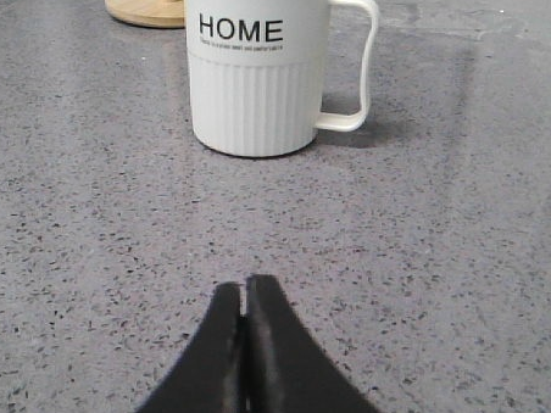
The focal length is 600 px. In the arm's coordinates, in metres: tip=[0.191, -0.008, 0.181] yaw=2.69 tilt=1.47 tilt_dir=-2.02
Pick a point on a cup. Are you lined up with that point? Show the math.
Cup: pixel (257, 10)
Where the gripper would land if it went straight down: below the picture
Gap right in the picture ≈ 0.007 m
Gap up in the picture ≈ 0.208 m
Picture right, in the arm's axes = (cos(yaw), sin(yaw)) = (cos(2.69), sin(2.69)) = (-0.900, 0.436)
Picture up, in the arm's axes = (-sin(yaw), cos(yaw)) = (-0.436, -0.900)
Move = gap right × picture right + gap up × picture up = 0.007 × (-0.900, 0.436) + 0.208 × (-0.436, -0.900) = (-0.097, -0.184) m
New position = tip + move = (0.191, -0.008) + (-0.097, -0.184) = (0.094, -0.192) m
Length of the move = √((-0.097)² + (-0.184)²) = 0.208 m
Lined up (within 0.02 m)? 0.208 ≥ 0.02, so no
